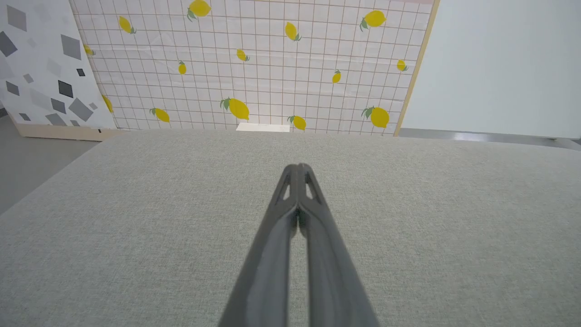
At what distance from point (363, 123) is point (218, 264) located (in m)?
0.89

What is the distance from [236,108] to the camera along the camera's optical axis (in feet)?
3.14

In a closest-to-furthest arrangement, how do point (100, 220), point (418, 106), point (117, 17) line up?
1. point (100, 220)
2. point (117, 17)
3. point (418, 106)

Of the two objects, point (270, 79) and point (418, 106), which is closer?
point (270, 79)

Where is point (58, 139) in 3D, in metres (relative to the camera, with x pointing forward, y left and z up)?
(1.094, 1.177, 0.079)

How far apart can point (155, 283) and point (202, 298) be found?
46 mm

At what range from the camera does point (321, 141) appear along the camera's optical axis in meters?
0.41

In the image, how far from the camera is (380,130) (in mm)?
979

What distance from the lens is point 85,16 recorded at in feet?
2.54

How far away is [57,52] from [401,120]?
4.706ft

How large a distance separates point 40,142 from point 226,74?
1072mm

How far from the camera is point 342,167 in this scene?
1.119 feet

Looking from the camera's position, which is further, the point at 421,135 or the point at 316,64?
the point at 421,135

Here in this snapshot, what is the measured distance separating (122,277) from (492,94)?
1492mm

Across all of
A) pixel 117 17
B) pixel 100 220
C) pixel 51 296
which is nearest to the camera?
pixel 51 296

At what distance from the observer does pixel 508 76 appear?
3.308 feet

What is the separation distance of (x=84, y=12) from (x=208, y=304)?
1101 mm

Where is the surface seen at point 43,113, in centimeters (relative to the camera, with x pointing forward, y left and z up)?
(100.7, 116.7, 19.9)

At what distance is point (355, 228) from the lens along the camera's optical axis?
24.2 cm

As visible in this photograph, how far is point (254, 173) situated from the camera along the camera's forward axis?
0.32 m

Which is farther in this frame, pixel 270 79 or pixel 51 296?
pixel 270 79

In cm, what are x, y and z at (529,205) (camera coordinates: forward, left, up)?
(28.0, -32.0, -6.7)

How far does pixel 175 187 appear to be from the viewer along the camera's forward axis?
0.979 feet
